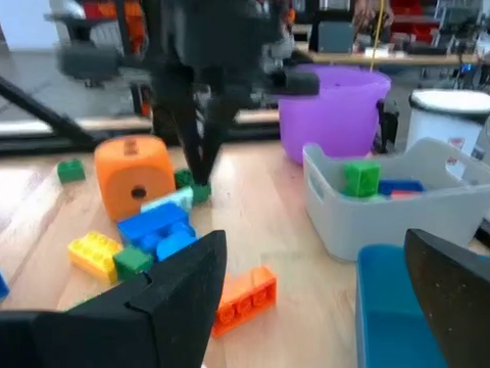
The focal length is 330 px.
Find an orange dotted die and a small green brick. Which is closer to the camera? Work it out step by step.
Orange dotted die: pixel (134, 169), depth ≈ 36.6 cm
Small green brick: pixel (70, 168), depth ≈ 47.1 cm
Depths: 36.6 < 47.1
Closer: orange dotted die
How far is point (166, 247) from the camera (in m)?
0.313
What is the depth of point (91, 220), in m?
0.396
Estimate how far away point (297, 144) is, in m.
0.512
